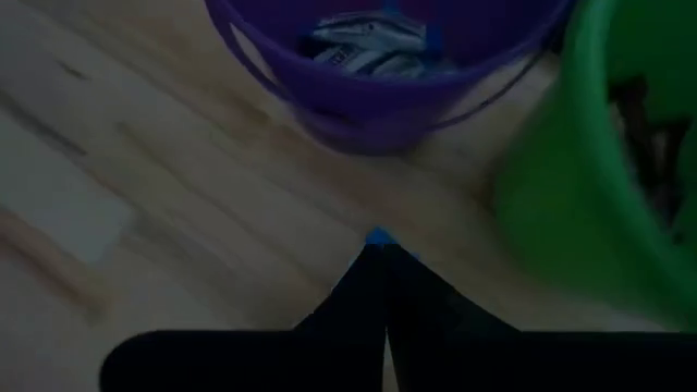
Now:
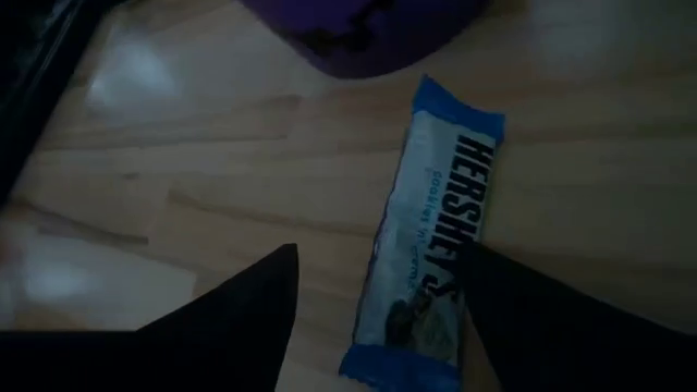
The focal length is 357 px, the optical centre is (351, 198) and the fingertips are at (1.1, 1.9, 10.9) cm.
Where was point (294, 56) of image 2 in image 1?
[267, 88]
